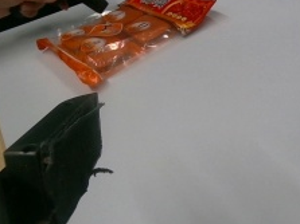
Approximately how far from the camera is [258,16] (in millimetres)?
450

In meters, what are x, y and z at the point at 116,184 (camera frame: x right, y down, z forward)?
(-0.031, 0.068, 0.285)

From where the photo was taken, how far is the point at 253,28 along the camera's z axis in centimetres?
42.8

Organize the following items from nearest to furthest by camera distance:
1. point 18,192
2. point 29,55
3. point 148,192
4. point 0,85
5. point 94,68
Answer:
point 18,192 → point 148,192 → point 94,68 → point 0,85 → point 29,55

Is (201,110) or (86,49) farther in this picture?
(86,49)

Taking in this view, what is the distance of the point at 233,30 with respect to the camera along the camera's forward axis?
1.424 ft

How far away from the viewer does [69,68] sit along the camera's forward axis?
0.442 m

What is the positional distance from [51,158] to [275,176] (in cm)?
23.2

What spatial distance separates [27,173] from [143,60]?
363 millimetres

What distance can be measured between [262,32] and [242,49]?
0.169 feet

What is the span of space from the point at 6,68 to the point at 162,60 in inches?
9.73

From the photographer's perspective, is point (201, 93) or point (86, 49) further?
point (86, 49)

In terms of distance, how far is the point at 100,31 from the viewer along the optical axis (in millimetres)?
479

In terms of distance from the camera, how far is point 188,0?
0.484m

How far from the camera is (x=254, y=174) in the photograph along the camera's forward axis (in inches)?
10.20

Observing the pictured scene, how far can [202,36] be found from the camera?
0.438 meters

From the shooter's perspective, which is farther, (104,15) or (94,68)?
(104,15)

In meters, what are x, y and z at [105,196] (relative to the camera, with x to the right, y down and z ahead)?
(-0.040, 0.077, 0.279)

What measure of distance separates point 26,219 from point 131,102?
291 millimetres

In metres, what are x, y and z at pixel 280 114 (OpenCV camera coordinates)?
(0.140, 0.003, 0.301)

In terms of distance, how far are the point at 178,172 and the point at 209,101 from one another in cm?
10.0

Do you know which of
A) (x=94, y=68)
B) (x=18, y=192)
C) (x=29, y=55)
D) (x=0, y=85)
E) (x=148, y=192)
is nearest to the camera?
(x=18, y=192)

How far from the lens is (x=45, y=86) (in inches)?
16.63
